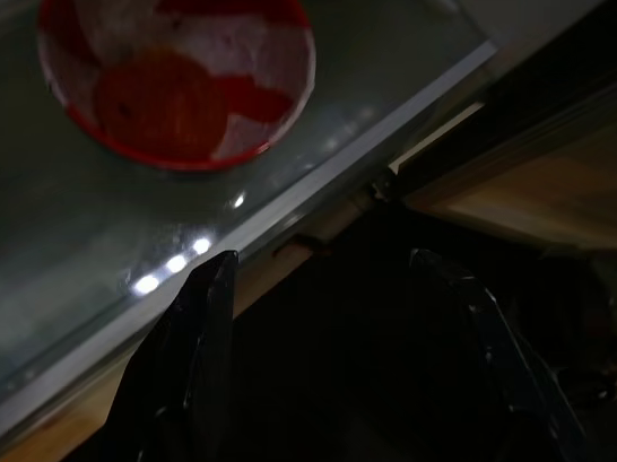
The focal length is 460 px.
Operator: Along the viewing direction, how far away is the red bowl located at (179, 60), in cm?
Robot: 30.5 cm
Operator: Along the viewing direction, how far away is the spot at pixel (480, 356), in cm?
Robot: 7.3 cm
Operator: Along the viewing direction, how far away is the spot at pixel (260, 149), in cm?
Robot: 24.4 cm
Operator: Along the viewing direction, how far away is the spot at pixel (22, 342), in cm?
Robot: 26.1 cm
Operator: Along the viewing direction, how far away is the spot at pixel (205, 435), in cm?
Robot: 7.1 cm
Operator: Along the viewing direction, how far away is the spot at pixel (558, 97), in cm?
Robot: 42.1 cm
